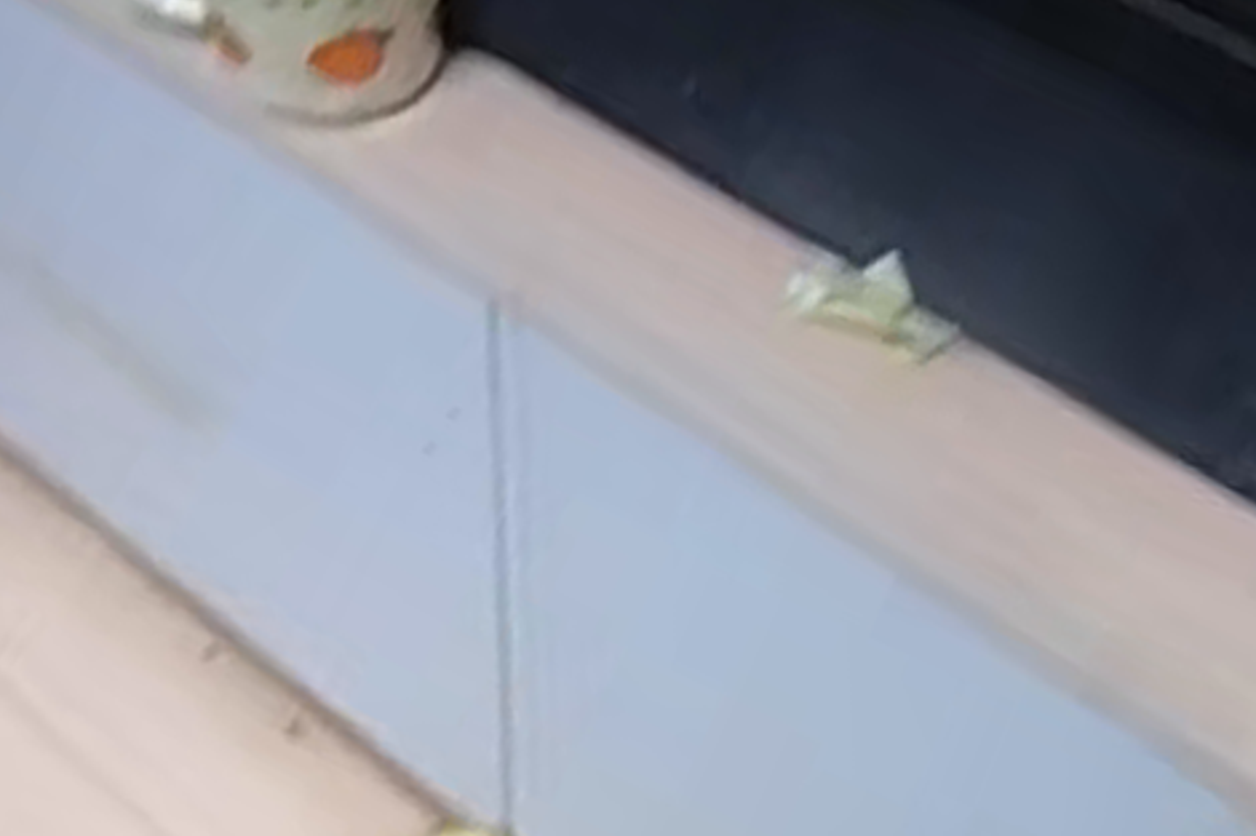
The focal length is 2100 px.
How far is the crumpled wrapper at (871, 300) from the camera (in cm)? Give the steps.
Edge pixels: (792, 273), (958, 336)
Actual span ≈ 6.8 cm
Span in pixels = sqrt((958 - 792)^2 + (336 - 273)^2) = 178 px
Depth = focal length * actual span / span in pixels = 2100 * 6.8 / 178 = 80.2 cm
